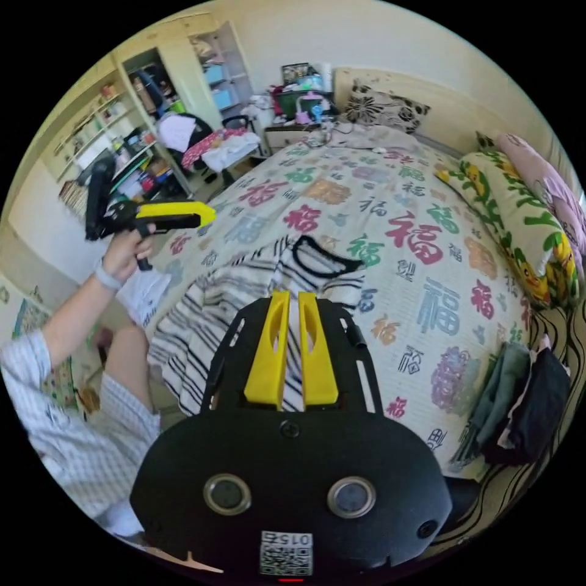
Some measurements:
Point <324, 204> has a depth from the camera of 54 cm.
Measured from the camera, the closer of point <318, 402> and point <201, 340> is point <318, 402>.
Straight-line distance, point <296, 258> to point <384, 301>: 25 cm.
